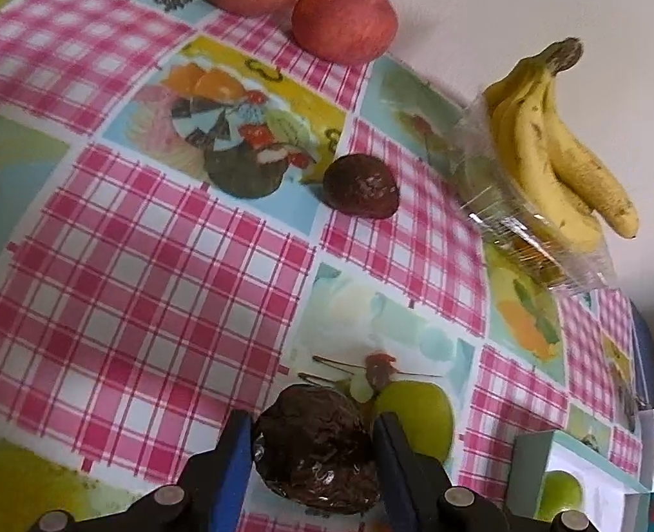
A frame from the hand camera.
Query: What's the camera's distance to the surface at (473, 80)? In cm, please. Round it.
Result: The surface at (473, 80) sits about 34 cm away.
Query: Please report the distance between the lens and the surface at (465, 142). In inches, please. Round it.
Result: Approximately 11 in.
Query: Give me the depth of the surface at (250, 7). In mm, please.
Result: Estimated at 237 mm.
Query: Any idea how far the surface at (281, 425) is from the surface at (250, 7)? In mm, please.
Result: The distance is about 270 mm.
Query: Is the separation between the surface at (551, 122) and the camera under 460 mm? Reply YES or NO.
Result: YES
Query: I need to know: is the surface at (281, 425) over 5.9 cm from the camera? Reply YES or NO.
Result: YES
